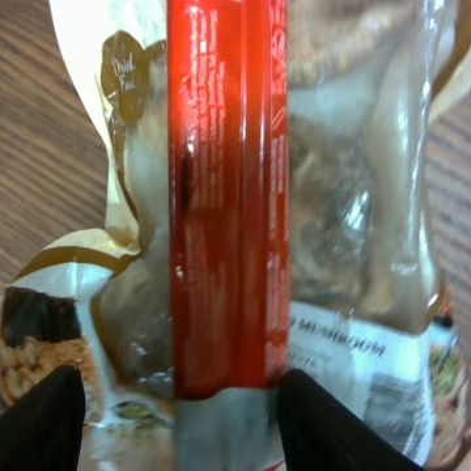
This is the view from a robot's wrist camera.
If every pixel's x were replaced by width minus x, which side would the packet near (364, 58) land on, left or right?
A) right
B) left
B) left
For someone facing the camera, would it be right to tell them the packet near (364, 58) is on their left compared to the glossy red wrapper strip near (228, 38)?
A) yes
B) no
A) yes
